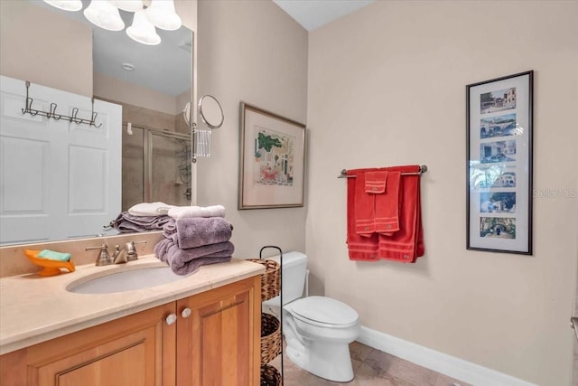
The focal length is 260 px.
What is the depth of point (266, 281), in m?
1.29
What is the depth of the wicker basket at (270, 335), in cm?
127.4
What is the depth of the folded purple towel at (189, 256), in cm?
113.3
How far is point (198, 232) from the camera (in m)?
1.13
